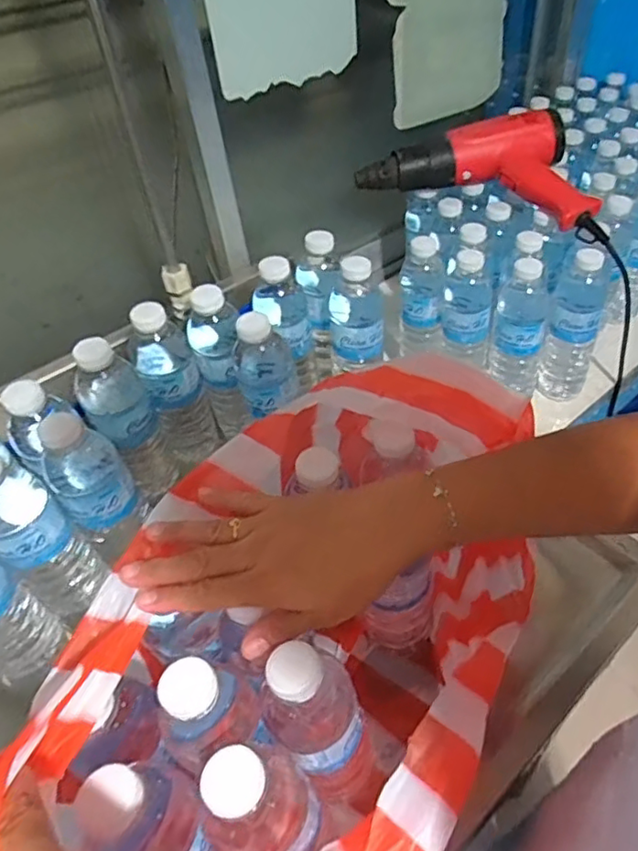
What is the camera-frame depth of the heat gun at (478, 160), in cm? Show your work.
Edge pixels: (365, 166), (597, 214)
True span across the view ≈ 30.2 cm
Span in the image = sqrt((597 - 365)^2 + (214 - 166)^2) = 237 px
Focal length ≈ 600 px
Depth = focal length * true span / span in the image = 600 * 30.2 / 237 = 76.5 cm
